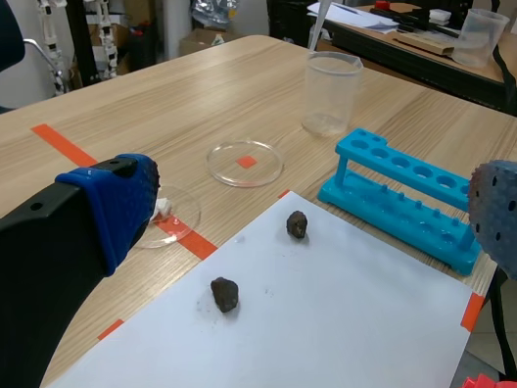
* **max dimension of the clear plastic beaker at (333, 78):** 115mm
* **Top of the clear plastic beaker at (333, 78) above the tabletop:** 100mm
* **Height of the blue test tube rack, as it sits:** 78mm
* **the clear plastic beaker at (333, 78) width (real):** 65mm
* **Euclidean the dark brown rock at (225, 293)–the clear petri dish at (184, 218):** 113mm
